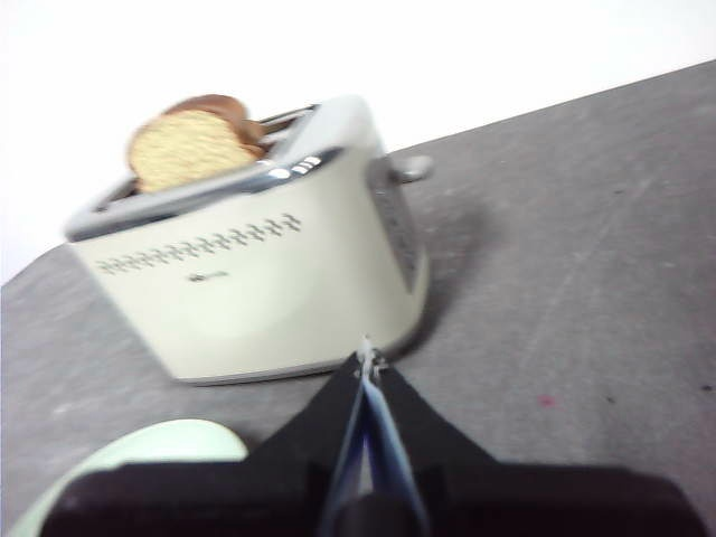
Between the lever knob at <408, 169> and the point at <192, 351>, how far is it? Don't use digits.

Twenty-three centimetres

Between the point at <402, 135> and the point at <613, 252>, how far is it? Don't use digits.

Forty-three centimetres

Between the point at <593, 91> and the point at <553, 241>, how far is it? Don't use digits.

Thirty-six centimetres

Between the point at <581, 79> and the point at <508, 105>, how far is it? Don't use digits.

Ten centimetres

What is the depth separation between the point at <192, 351> and the point at <402, 135>, the farther of the two? Don't use digits.

Thirty-six centimetres

Which lies at a shorter distance from the camera: the lever knob at <408, 169> or the point at <593, 91>?

The lever knob at <408, 169>

If you measured from the camera, would the point at <613, 252> or the point at <581, 79> be closer?

The point at <613, 252>

whats closer to the camera the point at <508, 105> or the point at <553, 241>

The point at <553, 241>

